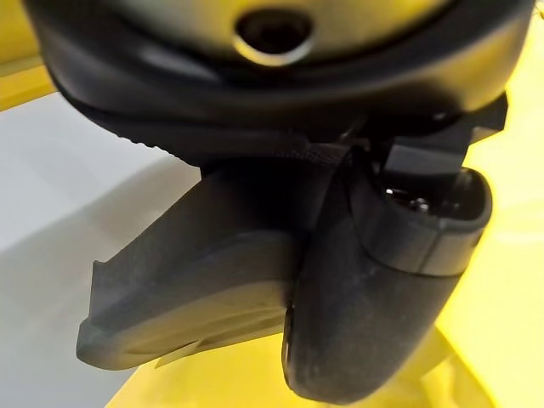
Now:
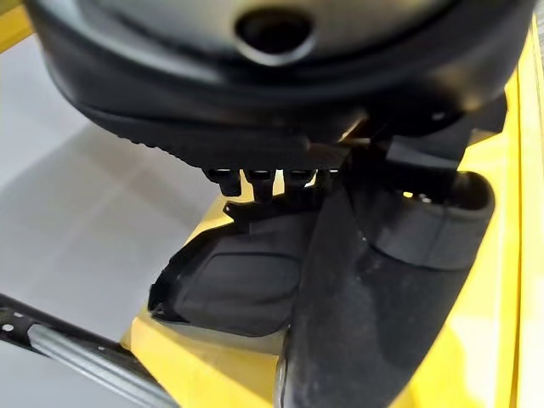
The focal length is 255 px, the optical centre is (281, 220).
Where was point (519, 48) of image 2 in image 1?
on the gripper
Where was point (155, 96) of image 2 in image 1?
on the gripper
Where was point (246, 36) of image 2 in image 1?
on the gripper
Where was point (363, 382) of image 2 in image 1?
moved
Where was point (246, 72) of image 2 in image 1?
on the gripper
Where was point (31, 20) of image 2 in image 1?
on the gripper
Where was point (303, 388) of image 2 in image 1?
moved
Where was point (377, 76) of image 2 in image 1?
on the gripper
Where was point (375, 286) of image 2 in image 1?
on the gripper
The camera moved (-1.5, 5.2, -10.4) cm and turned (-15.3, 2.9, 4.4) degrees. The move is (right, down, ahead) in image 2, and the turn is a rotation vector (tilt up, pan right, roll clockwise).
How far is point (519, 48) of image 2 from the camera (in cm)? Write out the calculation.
Same point in image 1: it moves with the camera, so can't triangulate
Depth by eye ≈ 4.8 cm
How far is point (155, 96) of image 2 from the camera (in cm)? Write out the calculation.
Same point in image 1: it moves with the camera, so can't triangulate
Depth by eye ≈ 5.2 cm
